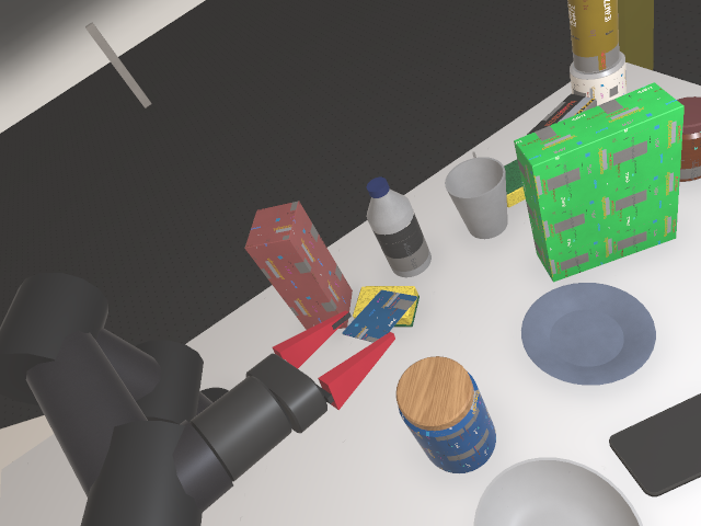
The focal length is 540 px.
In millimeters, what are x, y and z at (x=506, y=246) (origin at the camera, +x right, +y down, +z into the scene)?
(235, -26, 837)

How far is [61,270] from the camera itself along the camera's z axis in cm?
249.3

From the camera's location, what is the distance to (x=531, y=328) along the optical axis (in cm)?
71.5

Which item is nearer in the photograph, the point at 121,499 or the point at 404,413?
the point at 121,499

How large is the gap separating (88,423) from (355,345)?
40.7 cm

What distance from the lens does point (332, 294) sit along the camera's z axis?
81.0cm

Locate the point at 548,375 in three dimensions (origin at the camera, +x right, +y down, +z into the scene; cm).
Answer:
(24.2, 13.8, 68.3)

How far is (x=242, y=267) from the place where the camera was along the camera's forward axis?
2007 millimetres

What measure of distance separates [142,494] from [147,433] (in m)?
0.056

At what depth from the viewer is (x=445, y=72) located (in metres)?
2.352

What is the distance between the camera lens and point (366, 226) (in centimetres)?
98.2

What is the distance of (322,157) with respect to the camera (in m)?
2.285

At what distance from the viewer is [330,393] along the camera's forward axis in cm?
54.4

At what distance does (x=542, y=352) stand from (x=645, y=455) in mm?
156

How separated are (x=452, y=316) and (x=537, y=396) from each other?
0.166m

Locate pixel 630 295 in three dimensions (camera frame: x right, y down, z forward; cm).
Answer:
(34.5, 4.0, 69.2)

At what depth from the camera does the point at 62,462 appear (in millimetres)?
880

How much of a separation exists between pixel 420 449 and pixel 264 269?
313 millimetres

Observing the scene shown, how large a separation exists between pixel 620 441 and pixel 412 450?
0.760 ft
